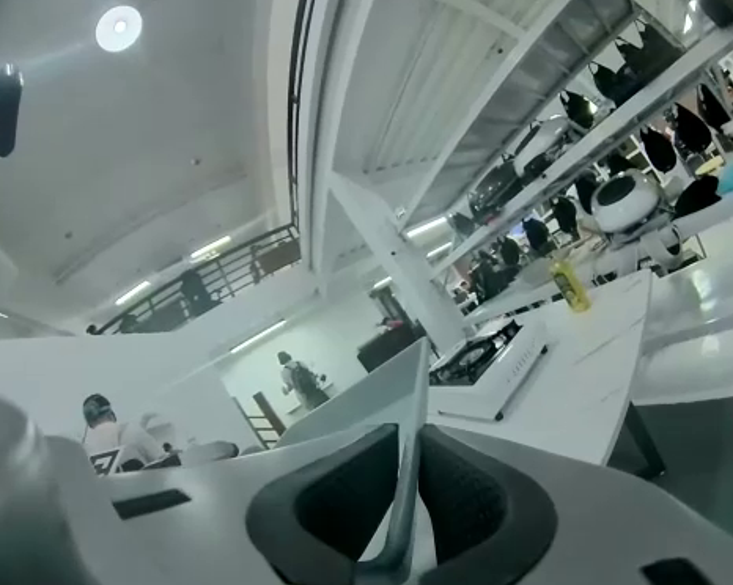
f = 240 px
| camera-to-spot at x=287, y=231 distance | 4.8 m |
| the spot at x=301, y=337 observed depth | 5.0 m |
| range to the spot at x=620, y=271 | 0.6 m |
